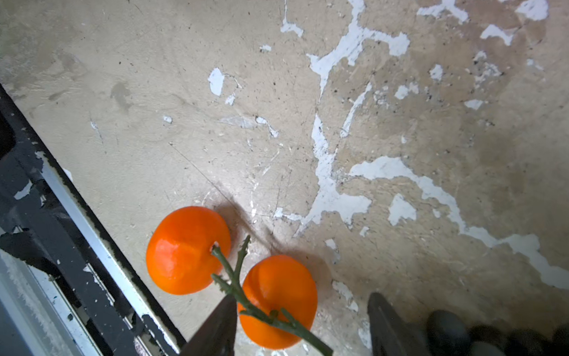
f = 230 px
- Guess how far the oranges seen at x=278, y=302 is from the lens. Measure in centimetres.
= 11.5
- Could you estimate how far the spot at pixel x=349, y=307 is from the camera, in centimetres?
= 13.6
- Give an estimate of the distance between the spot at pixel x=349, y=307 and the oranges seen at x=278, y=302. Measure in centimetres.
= 4.8
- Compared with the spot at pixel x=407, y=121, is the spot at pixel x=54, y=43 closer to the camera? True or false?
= False
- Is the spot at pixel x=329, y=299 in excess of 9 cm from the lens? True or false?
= True
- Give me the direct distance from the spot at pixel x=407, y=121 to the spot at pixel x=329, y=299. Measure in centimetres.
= 10.9
